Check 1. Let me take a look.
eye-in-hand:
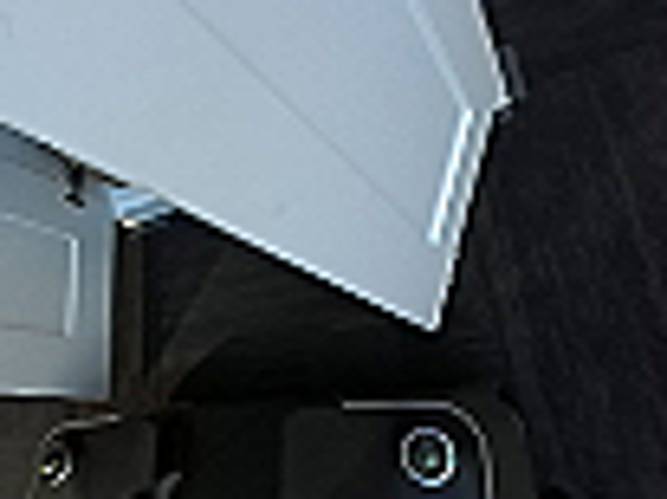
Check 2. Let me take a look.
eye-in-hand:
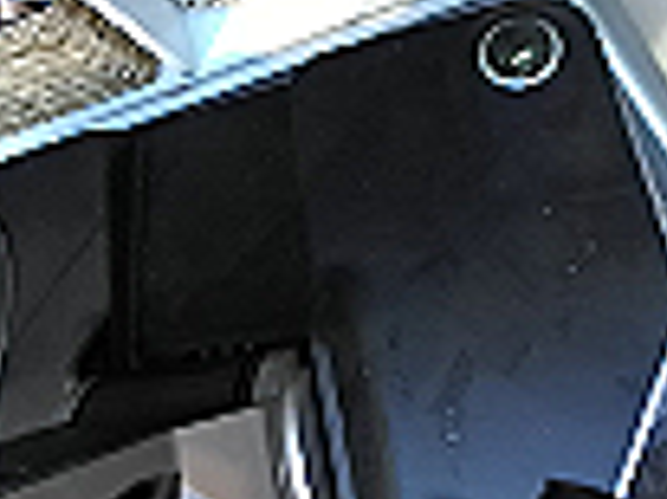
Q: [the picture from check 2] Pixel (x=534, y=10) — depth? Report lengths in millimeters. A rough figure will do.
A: 427 millimeters.
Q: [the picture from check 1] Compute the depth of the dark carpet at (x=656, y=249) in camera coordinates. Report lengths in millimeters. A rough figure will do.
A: 824 millimeters.
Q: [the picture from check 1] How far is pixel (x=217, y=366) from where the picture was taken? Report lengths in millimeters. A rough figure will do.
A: 1047 millimeters.
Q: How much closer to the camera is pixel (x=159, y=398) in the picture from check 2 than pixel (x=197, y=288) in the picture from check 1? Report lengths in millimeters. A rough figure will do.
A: 748 millimeters.
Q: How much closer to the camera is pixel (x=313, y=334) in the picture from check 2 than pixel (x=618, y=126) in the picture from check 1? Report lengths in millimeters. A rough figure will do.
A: 487 millimeters.
